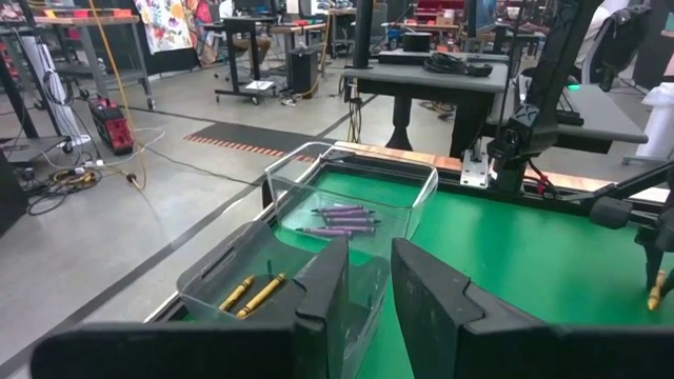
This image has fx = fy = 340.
Say the depth of the spot at pixel (111, 19).
Approx. 3.30 m

What is the depth value of the spot at pixel (131, 152)?
Approx. 2.92 m

Tell me how far into the scene the spot at pixel (221, 79) sits, measured from the camera.
Approx. 5.05 m

